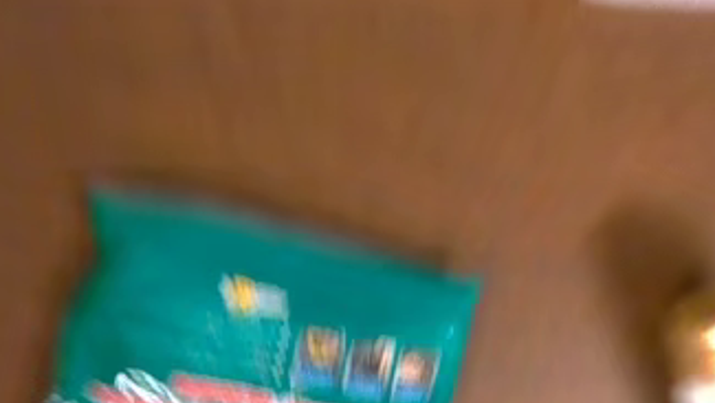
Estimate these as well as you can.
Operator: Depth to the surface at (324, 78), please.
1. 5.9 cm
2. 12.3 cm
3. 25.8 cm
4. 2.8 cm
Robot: 3
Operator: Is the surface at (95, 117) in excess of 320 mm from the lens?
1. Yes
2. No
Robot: 2
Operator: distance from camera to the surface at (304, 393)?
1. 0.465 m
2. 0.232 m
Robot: 2
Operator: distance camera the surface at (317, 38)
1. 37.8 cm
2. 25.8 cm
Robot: 2
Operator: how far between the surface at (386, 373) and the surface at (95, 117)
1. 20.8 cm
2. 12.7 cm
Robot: 2
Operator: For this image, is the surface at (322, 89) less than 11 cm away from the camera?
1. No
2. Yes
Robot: 1
